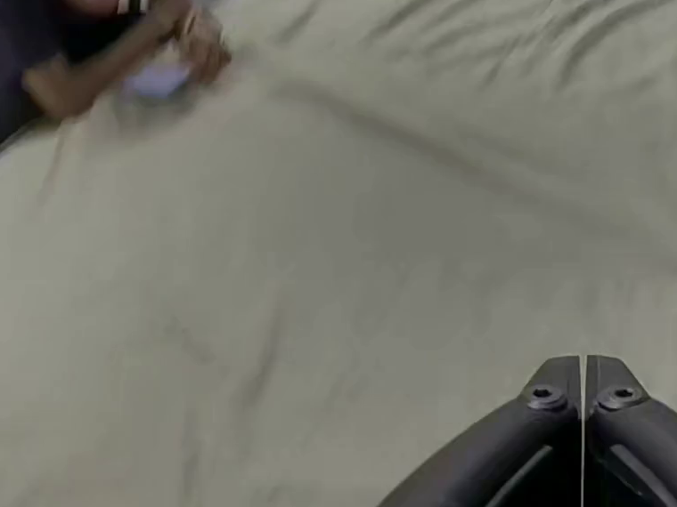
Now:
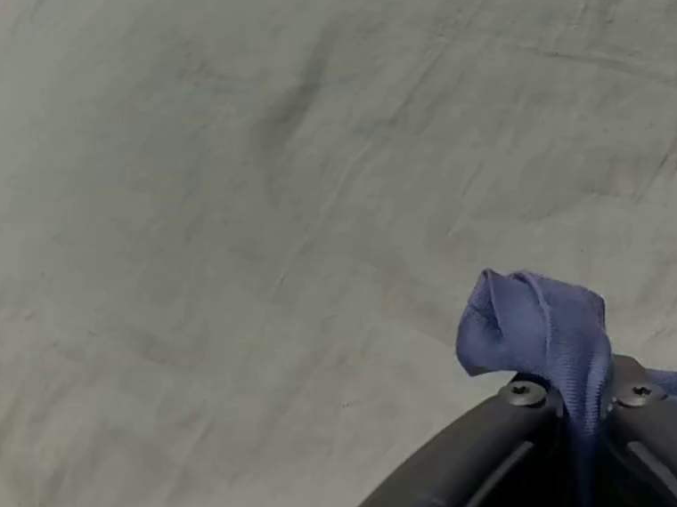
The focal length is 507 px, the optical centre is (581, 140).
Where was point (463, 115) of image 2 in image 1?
[376, 400]
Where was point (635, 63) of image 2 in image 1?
[499, 355]
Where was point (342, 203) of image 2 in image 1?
[297, 462]
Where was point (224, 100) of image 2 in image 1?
[204, 369]
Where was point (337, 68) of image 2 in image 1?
[285, 354]
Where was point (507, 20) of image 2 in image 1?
[407, 316]
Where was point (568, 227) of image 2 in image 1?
hidden
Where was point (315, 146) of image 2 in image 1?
[275, 418]
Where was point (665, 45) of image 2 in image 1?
[524, 336]
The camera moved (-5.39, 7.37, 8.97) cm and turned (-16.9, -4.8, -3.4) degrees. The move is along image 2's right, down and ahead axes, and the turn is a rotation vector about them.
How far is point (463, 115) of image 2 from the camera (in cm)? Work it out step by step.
In image 1: (376, 400)
Lens distortion: too large to triangulate
Depth ≈ 20.7 cm
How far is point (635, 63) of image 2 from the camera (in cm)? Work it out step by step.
In image 1: (499, 355)
Lens distortion: too large to triangulate
Depth ≈ 22.8 cm
